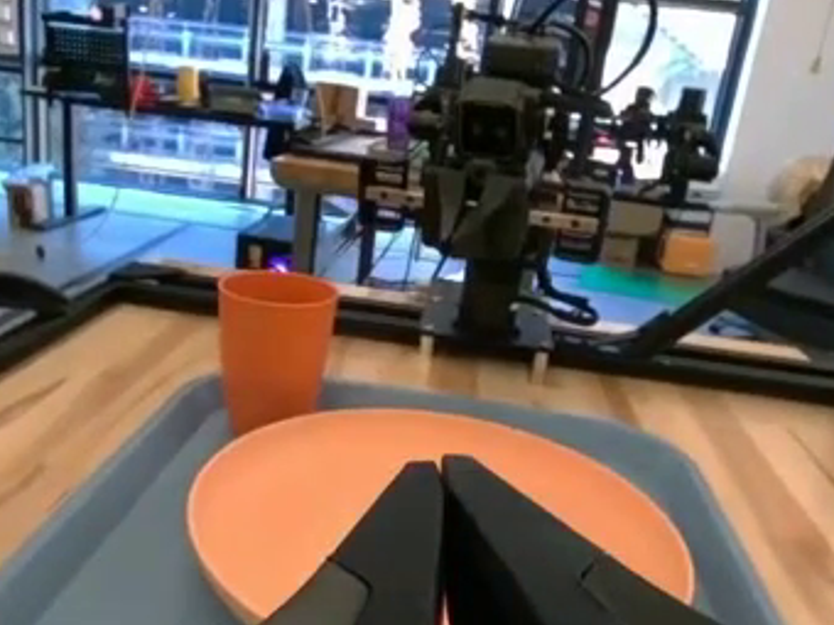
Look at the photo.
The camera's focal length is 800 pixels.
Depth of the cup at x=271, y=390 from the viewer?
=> 496 millimeters
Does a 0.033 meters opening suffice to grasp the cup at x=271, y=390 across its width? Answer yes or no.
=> no
